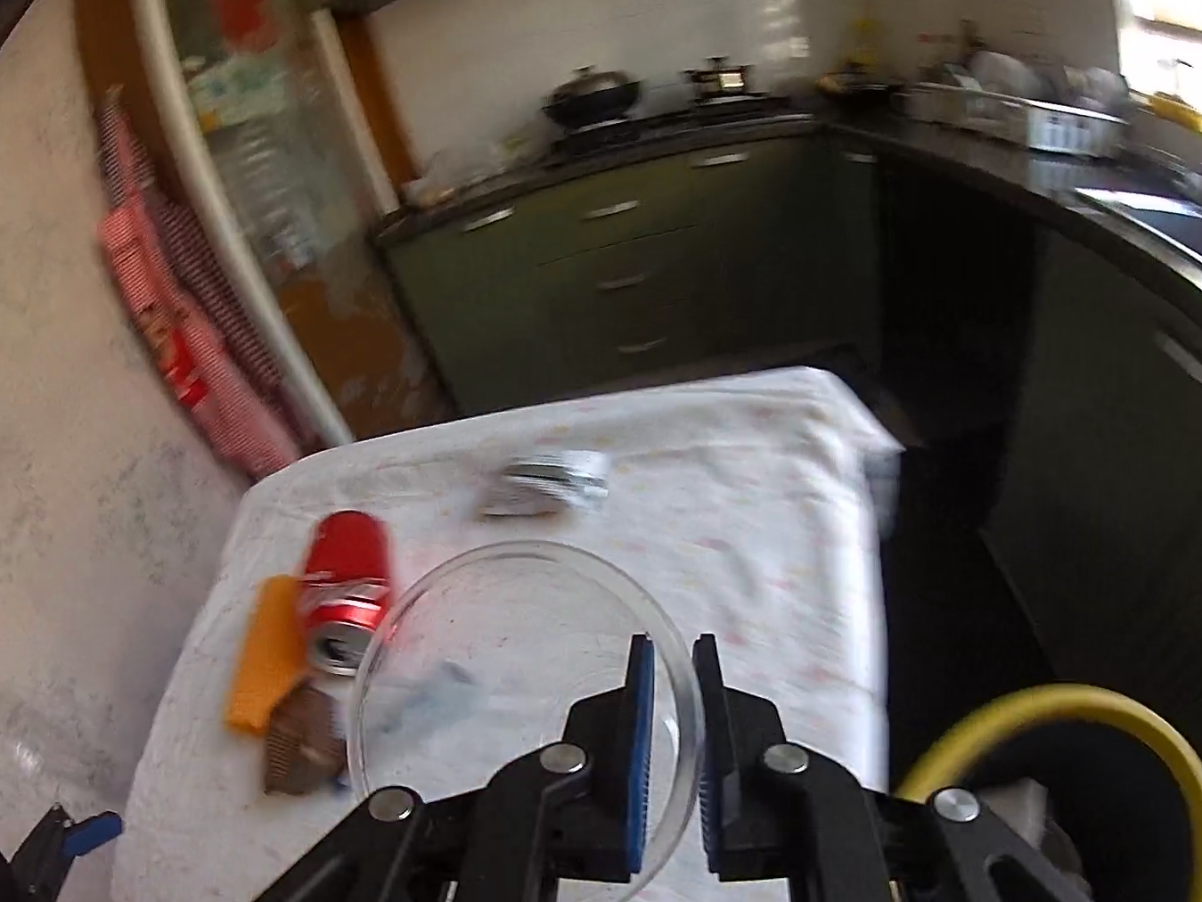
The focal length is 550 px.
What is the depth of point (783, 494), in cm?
35.5
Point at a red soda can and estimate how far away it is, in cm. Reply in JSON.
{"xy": [347, 591], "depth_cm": 30.6}
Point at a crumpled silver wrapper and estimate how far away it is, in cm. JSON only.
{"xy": [550, 482], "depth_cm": 38.3}
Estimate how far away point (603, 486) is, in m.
0.396
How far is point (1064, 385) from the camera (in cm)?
62.3
